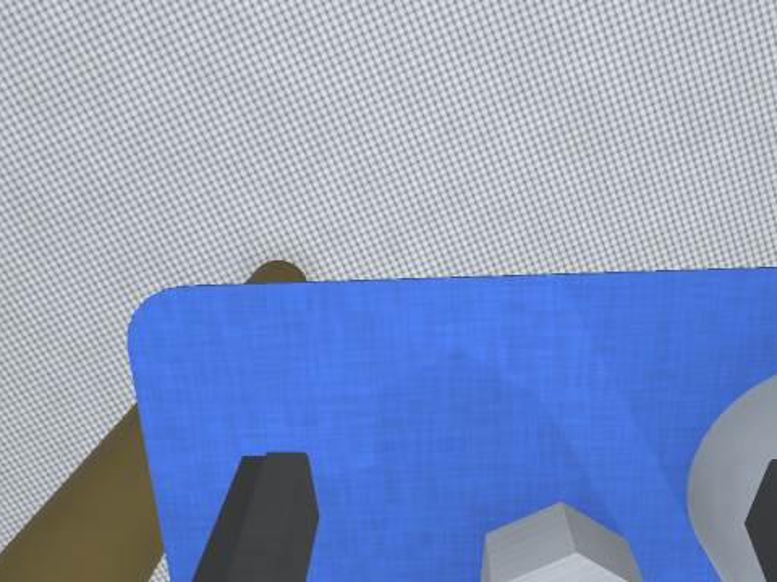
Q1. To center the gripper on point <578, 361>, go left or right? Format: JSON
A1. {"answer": "right"}

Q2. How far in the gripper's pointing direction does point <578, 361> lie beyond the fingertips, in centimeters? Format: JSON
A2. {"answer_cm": 5.5}

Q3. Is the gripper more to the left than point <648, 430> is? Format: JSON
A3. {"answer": true}

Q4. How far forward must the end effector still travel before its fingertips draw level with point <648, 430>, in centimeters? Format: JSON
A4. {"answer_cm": 5.0}

